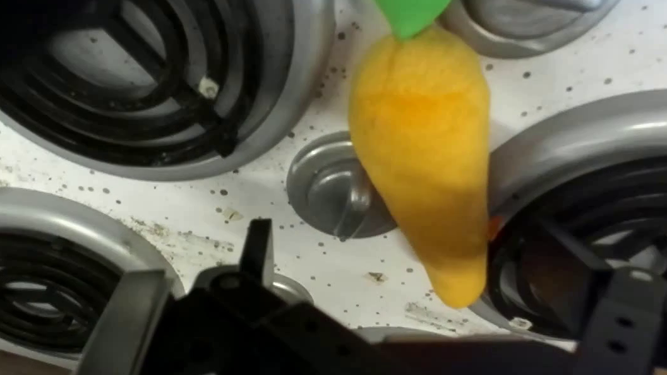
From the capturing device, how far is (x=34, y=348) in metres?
0.264

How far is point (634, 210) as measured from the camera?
0.162m

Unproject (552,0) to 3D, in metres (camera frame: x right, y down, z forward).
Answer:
(0.055, -0.047, 0.118)

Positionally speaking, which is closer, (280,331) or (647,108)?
(280,331)

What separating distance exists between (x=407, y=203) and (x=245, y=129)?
6.2cm

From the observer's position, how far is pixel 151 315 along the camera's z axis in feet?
0.313

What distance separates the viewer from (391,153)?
0.434ft

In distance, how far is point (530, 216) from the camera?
16.5cm

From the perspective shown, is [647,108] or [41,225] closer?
[647,108]

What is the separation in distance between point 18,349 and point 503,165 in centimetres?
32.3

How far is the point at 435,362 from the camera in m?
0.089

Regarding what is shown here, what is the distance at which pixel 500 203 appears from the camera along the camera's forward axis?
0.557 feet

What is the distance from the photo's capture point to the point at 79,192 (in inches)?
7.97

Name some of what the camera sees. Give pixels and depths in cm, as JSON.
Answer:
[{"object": "stove knob", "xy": [338, 188], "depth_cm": 17.9}]

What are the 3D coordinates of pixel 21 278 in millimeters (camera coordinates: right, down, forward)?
(-150, 44, 220)

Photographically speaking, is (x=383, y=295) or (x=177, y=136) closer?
(x=177, y=136)

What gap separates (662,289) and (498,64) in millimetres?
77

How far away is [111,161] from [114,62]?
37 mm
